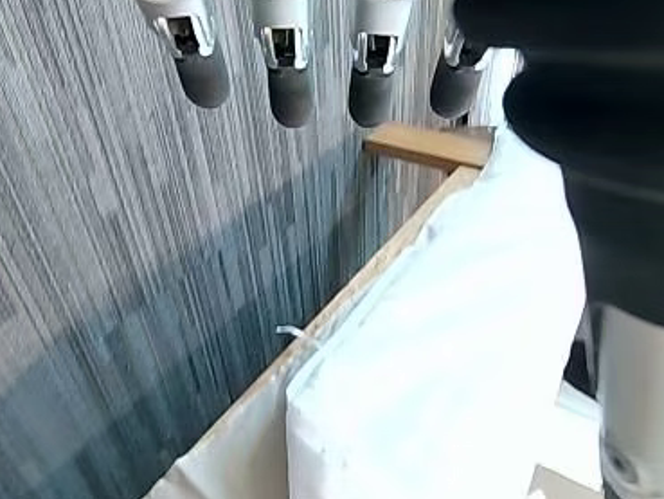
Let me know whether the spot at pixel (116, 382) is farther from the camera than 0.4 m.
Yep.
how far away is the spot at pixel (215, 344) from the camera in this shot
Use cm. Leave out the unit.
116.3
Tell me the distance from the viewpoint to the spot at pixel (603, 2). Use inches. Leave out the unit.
2.2
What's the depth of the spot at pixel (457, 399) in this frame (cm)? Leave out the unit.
75.5
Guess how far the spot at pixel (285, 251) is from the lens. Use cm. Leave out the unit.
126.4
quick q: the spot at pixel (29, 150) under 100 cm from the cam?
Yep.
